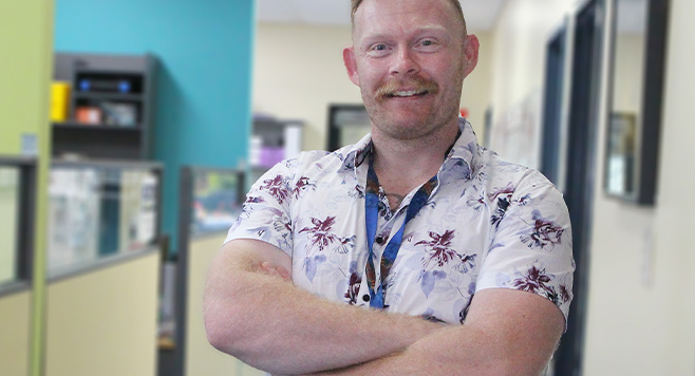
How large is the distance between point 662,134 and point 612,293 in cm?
62

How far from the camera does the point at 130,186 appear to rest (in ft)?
10.7

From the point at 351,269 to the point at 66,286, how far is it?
1648 millimetres

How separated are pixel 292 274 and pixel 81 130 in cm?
553

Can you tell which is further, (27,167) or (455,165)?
(27,167)

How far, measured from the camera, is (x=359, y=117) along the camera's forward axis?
995cm

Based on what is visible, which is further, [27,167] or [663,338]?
[27,167]

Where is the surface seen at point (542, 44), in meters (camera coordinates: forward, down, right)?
(4.46, -0.77, 1.05)

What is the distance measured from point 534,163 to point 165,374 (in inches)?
93.2

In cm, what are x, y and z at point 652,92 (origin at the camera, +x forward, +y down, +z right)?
(200, -23, 74)

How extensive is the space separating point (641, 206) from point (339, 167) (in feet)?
3.50

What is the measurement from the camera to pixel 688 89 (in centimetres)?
176

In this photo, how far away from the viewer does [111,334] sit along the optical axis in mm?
2964

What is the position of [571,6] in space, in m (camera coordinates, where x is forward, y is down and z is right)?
(3.51, -0.77, 0.95)

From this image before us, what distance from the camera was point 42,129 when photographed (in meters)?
2.40

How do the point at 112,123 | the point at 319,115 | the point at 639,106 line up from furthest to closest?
the point at 319,115 > the point at 112,123 > the point at 639,106

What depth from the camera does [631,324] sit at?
2.13 metres

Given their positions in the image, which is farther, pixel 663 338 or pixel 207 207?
pixel 207 207

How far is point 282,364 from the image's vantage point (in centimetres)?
112

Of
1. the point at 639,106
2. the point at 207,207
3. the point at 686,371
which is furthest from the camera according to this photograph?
the point at 207,207

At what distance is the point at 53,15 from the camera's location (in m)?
2.48

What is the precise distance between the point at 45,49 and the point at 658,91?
1.70 m

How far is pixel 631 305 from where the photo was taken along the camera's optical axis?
7.07 feet
